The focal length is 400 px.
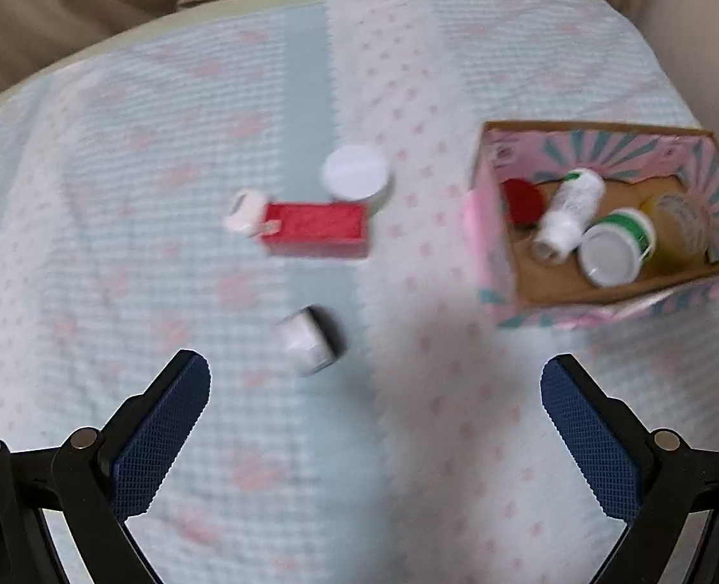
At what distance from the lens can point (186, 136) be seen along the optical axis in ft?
1.488

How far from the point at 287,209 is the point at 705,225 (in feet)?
1.558

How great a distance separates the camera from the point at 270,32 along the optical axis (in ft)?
1.651

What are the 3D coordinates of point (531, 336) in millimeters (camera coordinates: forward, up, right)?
(350, -45, 162)

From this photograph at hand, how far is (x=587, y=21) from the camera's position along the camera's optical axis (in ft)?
1.564

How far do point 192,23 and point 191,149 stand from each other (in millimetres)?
321

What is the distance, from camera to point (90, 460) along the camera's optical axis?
0.061 m

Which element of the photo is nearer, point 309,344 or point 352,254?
point 309,344

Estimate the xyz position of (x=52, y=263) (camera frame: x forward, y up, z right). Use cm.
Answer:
(40.8, 2.4, -40.9)

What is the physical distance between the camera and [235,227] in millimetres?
403

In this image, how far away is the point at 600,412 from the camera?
75 mm

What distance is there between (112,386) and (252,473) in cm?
17.9

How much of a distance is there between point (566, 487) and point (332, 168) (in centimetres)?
38.6

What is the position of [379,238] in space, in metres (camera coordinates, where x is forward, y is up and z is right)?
(0.396, 0.054, 0.020)

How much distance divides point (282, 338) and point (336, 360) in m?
0.059

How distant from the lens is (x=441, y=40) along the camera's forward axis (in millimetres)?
475

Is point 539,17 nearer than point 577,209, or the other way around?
point 577,209

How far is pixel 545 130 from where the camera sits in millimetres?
316

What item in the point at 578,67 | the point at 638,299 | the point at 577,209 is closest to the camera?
the point at 638,299

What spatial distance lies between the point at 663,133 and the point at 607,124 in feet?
0.259

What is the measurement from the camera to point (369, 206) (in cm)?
38.6

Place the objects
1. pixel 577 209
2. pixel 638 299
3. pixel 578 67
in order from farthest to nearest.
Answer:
1. pixel 578 67
2. pixel 577 209
3. pixel 638 299

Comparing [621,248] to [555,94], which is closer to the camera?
[621,248]
